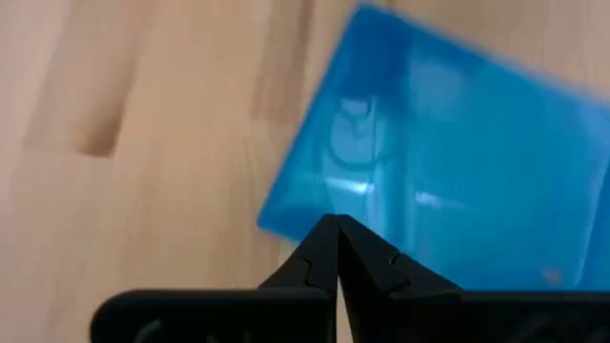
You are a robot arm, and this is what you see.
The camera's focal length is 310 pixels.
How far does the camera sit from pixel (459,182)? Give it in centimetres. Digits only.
16.7

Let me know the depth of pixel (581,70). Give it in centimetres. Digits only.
18.3

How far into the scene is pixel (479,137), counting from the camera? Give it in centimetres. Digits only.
17.3

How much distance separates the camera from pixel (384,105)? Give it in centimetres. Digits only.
17.4

